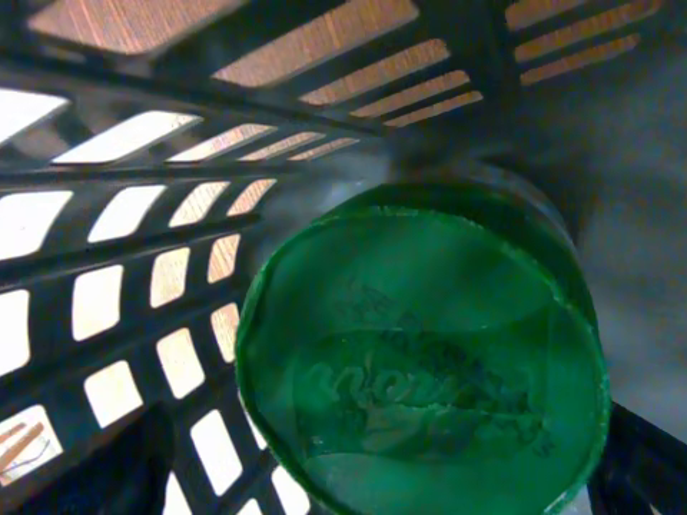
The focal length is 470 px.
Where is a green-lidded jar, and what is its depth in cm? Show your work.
Pixel: (421, 359)
Edges: (236, 348), (598, 348)
Span in pixels = 598 - 236 = 362 px
Physical span ≈ 6.3 cm
Depth = focal length · physical span / span in pixels = 470 · 6.3 / 362 = 8.2 cm
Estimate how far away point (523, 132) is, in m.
0.14
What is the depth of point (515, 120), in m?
0.14
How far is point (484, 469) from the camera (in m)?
0.08
